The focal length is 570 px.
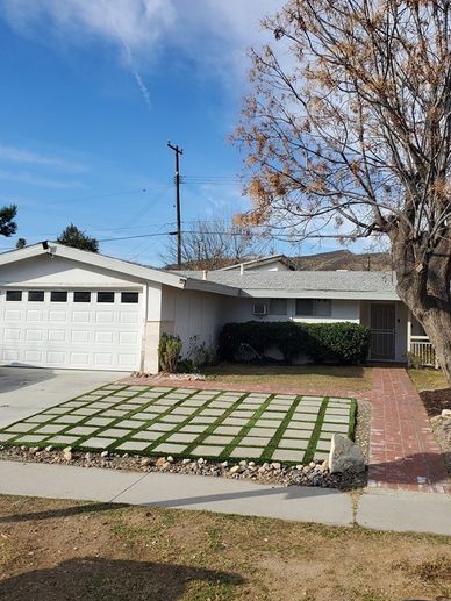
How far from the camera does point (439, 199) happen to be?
10.1 metres

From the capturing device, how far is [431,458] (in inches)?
292

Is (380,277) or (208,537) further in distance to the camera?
(380,277)

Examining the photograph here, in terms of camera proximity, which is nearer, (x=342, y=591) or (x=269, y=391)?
(x=342, y=591)

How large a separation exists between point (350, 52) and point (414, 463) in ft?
22.6

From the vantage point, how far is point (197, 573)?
416 cm

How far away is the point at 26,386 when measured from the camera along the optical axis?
1246 cm

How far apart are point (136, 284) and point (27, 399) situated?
4673 mm

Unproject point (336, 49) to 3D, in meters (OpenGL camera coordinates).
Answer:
(2.01, 4.56, -10.15)

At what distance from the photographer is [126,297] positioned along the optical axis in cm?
1507

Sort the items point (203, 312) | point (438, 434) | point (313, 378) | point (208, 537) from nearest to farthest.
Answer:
point (208, 537) < point (438, 434) < point (313, 378) < point (203, 312)

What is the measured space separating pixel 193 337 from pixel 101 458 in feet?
33.6

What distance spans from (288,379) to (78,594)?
11.3m

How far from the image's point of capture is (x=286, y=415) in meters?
9.90

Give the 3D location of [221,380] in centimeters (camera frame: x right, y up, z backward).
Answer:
(-10, -200, -1424)

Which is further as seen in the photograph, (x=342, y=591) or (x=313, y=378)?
(x=313, y=378)

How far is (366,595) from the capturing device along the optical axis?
3819mm

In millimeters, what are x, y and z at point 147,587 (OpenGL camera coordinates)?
(-539, -1968, -3966)

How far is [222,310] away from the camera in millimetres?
21309

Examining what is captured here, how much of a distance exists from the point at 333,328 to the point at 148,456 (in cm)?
1262

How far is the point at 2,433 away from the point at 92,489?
291 centimetres

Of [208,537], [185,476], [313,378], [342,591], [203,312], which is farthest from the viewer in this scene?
[203,312]

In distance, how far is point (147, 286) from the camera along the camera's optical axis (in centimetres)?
1478
